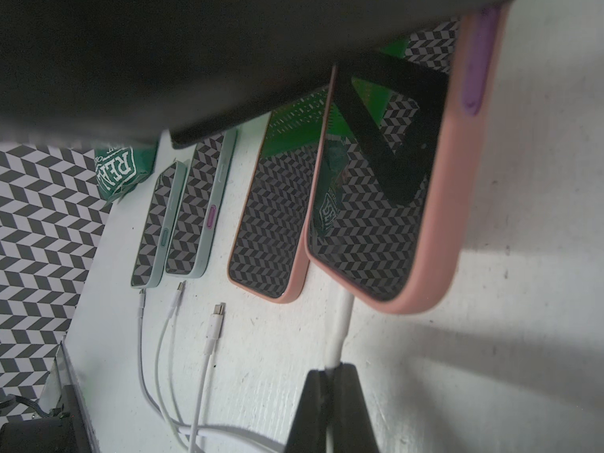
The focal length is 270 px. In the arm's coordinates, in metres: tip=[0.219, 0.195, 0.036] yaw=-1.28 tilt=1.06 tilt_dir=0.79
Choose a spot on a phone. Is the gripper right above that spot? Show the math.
Phone: pixel (167, 194)
Spot straight below the gripper: (361, 370)
Offset right in the picture ≈ -0.207 m
Offset up in the picture ≈ 0.146 m
Picture right, in the arm's axes = (cos(yaw), sin(yaw)) = (cos(-1.28), sin(-1.28)) = (0.287, -0.958)
Picture up, in the arm's axes = (-sin(yaw), cos(yaw)) = (0.958, 0.287)
Move = offset right × picture right + offset up × picture up = -0.207 × (0.287, -0.958) + 0.146 × (0.958, 0.287) = (0.080, 0.240) m
New position = tip + move = (0.219, 0.195) + (0.080, 0.240) = (0.299, 0.435) m
Length of the move = √(0.080² + 0.240²) = 0.253 m
Lined up (within 0.02 m)? 0.253 ≥ 0.02, so no
